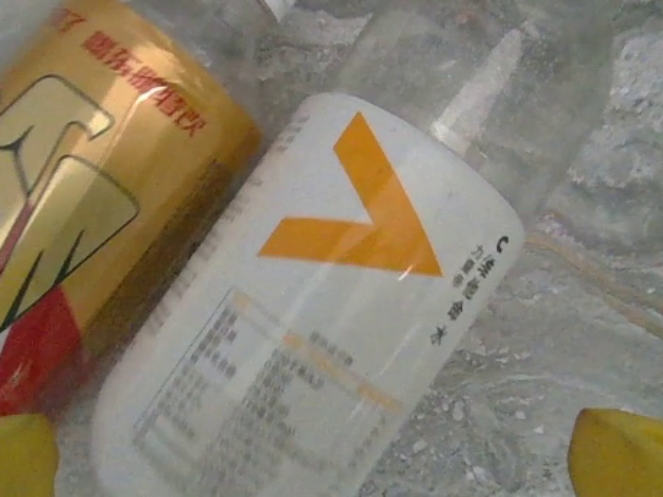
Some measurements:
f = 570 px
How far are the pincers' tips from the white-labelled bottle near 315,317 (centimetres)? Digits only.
2.7
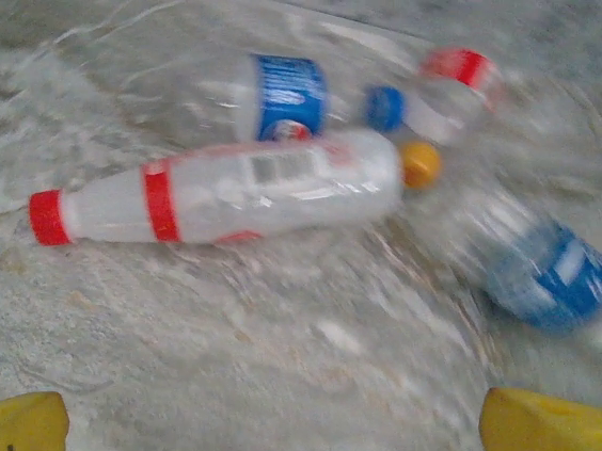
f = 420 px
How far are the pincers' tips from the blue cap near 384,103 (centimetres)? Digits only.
24.9
